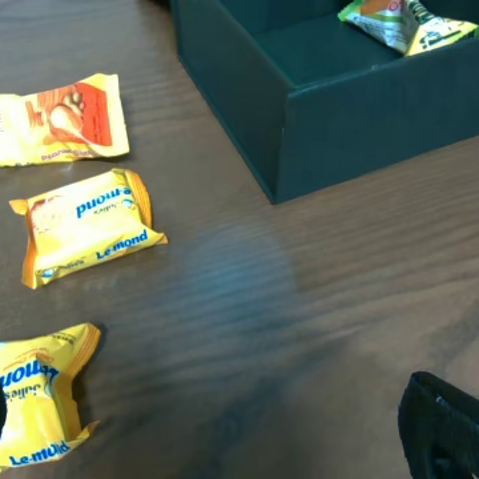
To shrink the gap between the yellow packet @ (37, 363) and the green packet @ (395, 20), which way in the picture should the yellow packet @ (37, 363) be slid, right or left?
right
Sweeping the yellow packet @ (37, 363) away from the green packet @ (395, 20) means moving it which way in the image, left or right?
left
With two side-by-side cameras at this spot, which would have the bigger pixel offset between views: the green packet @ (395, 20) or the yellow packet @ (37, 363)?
the yellow packet
